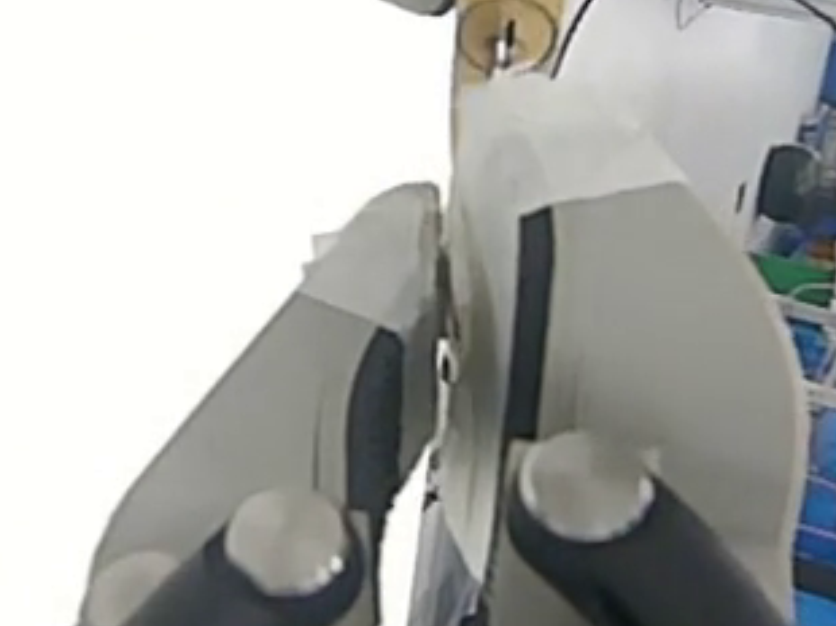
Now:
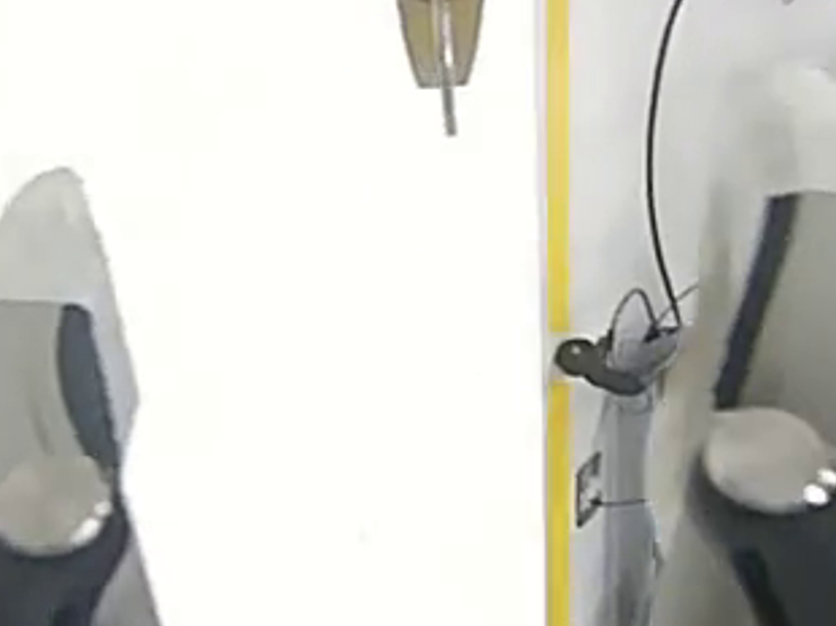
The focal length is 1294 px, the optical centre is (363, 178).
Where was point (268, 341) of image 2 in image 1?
[189, 363]
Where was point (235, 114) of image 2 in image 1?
[191, 133]
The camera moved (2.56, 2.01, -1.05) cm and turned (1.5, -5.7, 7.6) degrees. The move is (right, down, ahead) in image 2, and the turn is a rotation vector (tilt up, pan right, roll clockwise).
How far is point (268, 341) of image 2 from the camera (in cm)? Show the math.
In image 1: (189, 363)
Lens distortion: small
Without the rotation = (189, 363) rotated by (-1.5, 5.7, -7.6) degrees = (346, 409)
Shift in x = 346 − 268 = 78 px
Pixels from centre = 346 − 363 = -17 px
Depth = (focal length × move right − pixels from centre × move ahead) ÷ shift = (1294 × 2.56 − (-17) × (-1.05)) ÷ 78 = (3312.64 − 17.85) ÷ 78 = 3294.79 ÷ 78 = 42.2 cm
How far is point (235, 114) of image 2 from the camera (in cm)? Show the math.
In image 1: (191, 133)
Lens distortion: small
Without the rotation = (191, 133) rotated by (-1.5, 5.7, -7.6) degrees = (318, 182)
Shift in x = 318 − 235 = 83 px
Pixels from centre = 318 − 363 = -45 px
Depth = (focal length × move right − pixels from centre × move ahead) ÷ shift = (1294 × 2.56 − (-45) × (-1.05)) ÷ 83 = (3312.64 − 47.25) ÷ 83 = 3265.39 ÷ 83 = 39.3 cm
